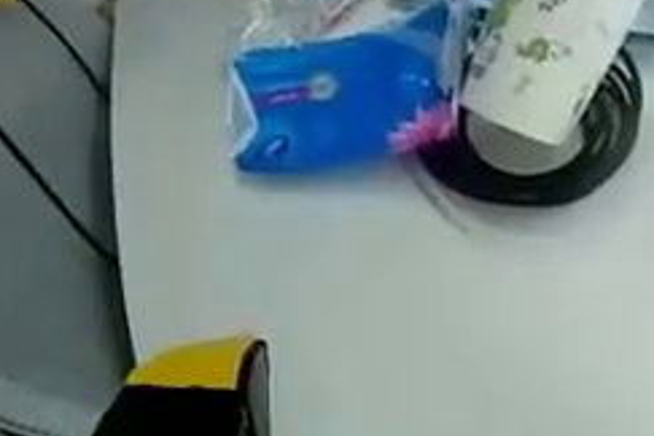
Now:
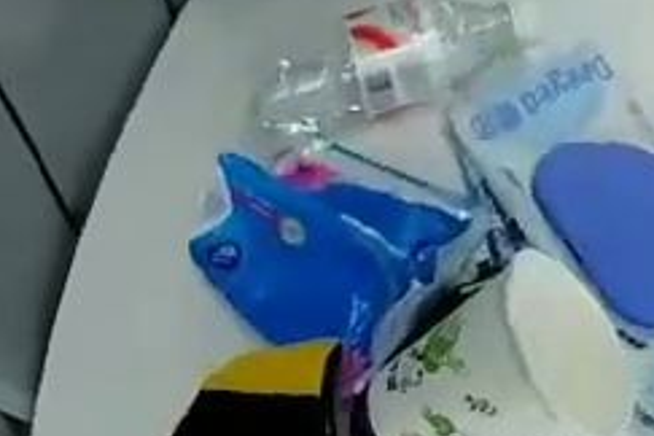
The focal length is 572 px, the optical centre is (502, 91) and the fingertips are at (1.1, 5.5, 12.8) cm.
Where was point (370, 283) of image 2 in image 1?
[409, 60]
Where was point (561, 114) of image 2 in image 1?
out of view
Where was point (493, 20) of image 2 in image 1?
out of view
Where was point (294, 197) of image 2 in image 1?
[315, 55]
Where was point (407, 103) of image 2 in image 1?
out of view
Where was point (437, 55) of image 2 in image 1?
out of view
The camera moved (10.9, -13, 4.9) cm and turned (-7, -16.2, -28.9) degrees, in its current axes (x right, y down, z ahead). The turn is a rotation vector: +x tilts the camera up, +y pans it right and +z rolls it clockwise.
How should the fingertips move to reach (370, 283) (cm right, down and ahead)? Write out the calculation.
In image 1: (409, 60)
Lens distortion: large, but it has little effect on this depth
With the camera's turn undone = (409, 60) rotated by (7, 16.2, 28.9) degrees = (610, -10)
Shift in y = -10 - 283 = -293 px
Pixels from centre = -10 - 91 = -101 px
Depth = (focal length * move down - pixels from centre * move ahead) / shift = (572 * (-13) - (-101) * 4.9) / (-293) = (-7436 - (-494.9)) / (-293) = -6941.1 / (-293) = 23.7 cm
Right of the camera: about -5.8 cm
Down from the camera: about 8.5 cm
Offset = (right, down, depth) - fingertips = (-5.8, 8.5, 23.7) - (1.1, 5.5, 12.8) = (-6.9, 3.0, 10.9) cm
Between the fingers? no
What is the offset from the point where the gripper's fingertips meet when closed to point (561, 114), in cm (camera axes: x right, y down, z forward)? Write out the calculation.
In image 1: out of view, so can't triangulate
Depth by eye: about 32.1 cm
Right of the camera = (x - centre x) * depth / focal length = (561 - 502) * 32.1 / 572 = 3.3 cm
Down from the camera = (y - centre y) * depth / focal length = (114 - 91) * 32.1 / 572 = 1.3 cm
Offset = (right, down, depth) - fingertips = (3.3, 1.3, 32.1) - (1.1, 5.5, 12.8) = (2.2, -4.2, 19.3) cm
Between the fingers? no
